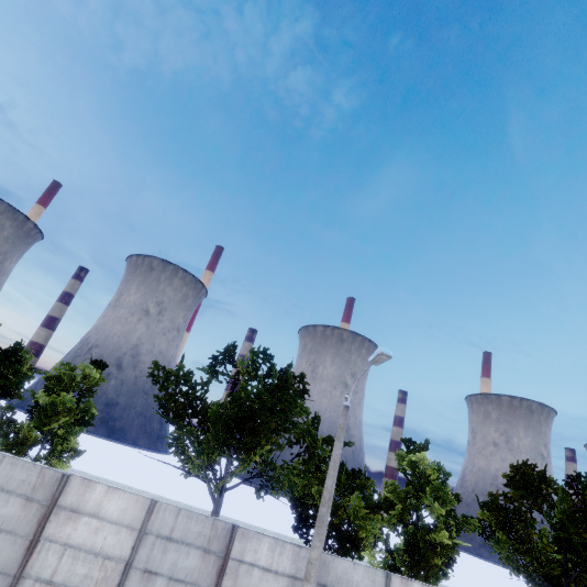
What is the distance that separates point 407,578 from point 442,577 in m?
2.35

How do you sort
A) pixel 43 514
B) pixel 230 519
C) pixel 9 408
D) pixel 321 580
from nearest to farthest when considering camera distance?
pixel 43 514 < pixel 321 580 < pixel 9 408 < pixel 230 519

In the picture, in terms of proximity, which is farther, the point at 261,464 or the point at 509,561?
the point at 509,561

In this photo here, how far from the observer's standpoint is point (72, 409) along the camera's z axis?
15485 millimetres

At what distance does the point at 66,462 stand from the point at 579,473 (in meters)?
27.7

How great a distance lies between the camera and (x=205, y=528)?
11518 mm

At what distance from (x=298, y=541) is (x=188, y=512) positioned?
2824cm

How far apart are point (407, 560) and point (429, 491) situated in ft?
9.46

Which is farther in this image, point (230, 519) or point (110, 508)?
point (230, 519)

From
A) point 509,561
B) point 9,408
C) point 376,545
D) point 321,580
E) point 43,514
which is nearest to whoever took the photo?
point 43,514

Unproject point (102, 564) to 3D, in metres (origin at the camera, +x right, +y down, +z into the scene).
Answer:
(-5.93, 8.46, 10.41)

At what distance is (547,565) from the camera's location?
20068 millimetres

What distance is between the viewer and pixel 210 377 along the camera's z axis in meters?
17.1

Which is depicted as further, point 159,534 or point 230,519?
point 230,519

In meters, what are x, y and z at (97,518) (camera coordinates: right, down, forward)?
(-6.30, 7.27, 10.78)

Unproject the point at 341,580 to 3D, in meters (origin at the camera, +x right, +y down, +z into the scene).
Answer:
(1.60, 10.04, 12.08)

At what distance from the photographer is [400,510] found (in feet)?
49.5

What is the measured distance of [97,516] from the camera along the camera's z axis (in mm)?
10804

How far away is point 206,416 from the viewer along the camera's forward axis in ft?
58.4

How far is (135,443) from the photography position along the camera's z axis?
72639mm

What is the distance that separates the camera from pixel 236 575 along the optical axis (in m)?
11.3

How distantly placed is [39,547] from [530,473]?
2360 cm

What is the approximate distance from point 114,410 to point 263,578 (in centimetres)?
7325
